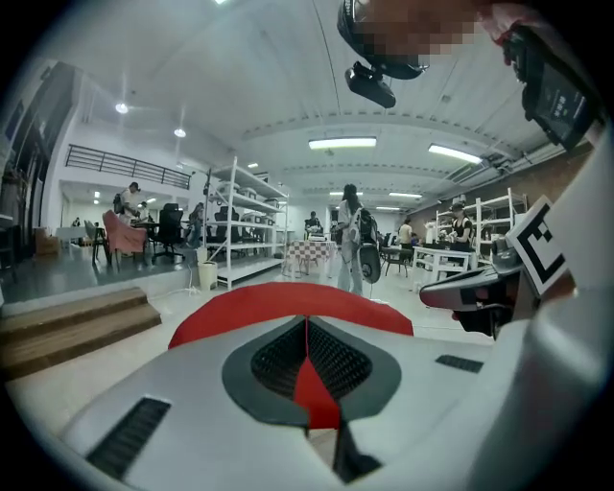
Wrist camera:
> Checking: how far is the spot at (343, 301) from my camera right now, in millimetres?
Its depth is about 388 mm.
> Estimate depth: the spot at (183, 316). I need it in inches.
About 44.7 in.
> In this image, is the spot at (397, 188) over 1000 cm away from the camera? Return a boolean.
false
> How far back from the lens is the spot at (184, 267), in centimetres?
Close to 181.5 cm.
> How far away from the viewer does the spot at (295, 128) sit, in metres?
Looks like 2.075 m.
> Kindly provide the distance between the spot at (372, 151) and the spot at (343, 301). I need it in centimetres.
About 369.0 cm.
